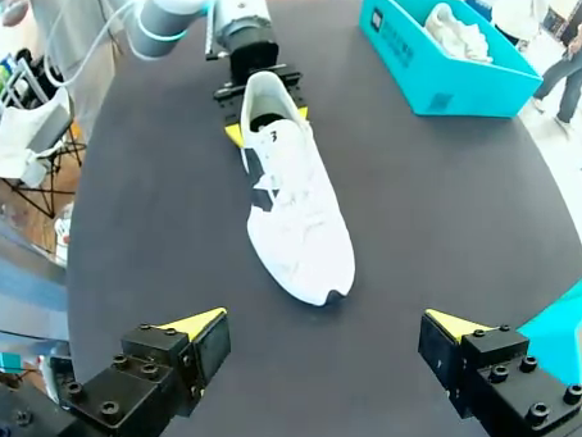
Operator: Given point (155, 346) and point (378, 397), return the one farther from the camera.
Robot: Point (378, 397)
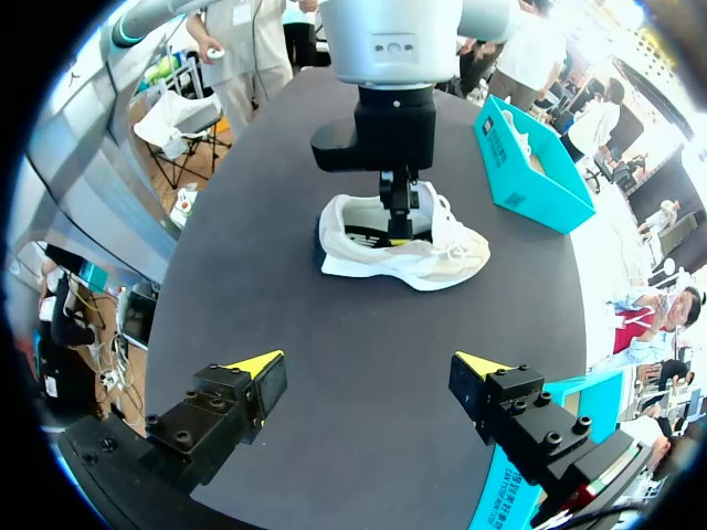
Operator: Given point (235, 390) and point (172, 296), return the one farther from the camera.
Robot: Point (172, 296)
